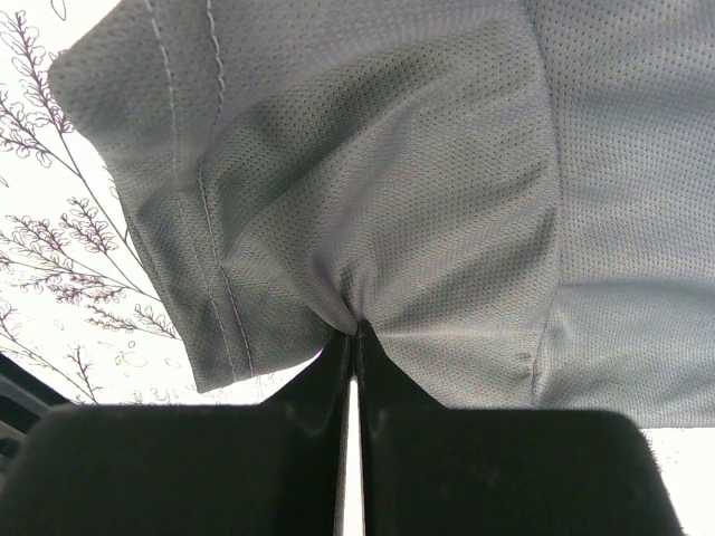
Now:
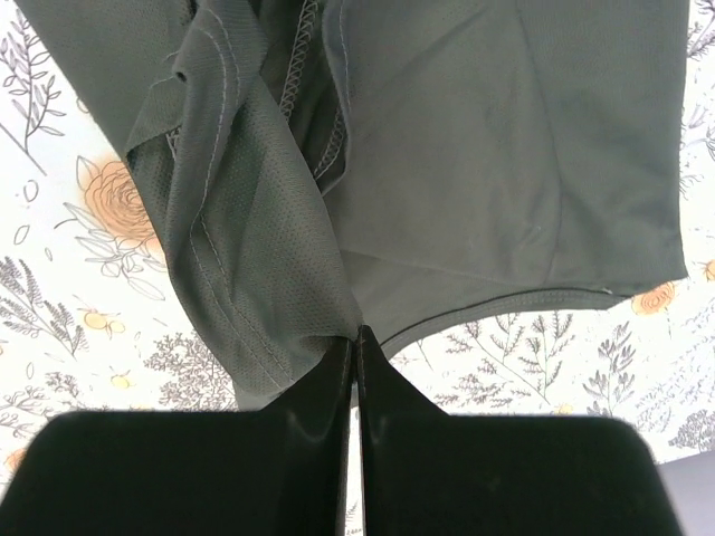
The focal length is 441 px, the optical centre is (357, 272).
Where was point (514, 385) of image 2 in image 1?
out of view
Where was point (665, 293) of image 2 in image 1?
out of view
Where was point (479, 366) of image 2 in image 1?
out of view
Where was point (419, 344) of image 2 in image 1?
out of view
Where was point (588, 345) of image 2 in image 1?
out of view
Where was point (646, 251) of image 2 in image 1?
out of view
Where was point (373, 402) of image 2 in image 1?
on the gripper
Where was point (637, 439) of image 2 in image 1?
on the gripper
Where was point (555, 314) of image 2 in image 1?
out of view
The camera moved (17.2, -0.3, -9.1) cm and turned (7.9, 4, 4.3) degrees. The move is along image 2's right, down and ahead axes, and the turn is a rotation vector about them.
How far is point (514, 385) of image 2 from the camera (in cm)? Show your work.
Match in image 1: out of view, so can't triangulate
Depth ≈ 29.7 cm
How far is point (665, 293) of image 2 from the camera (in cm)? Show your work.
Match in image 1: out of view, so can't triangulate
Depth ≈ 26.4 cm
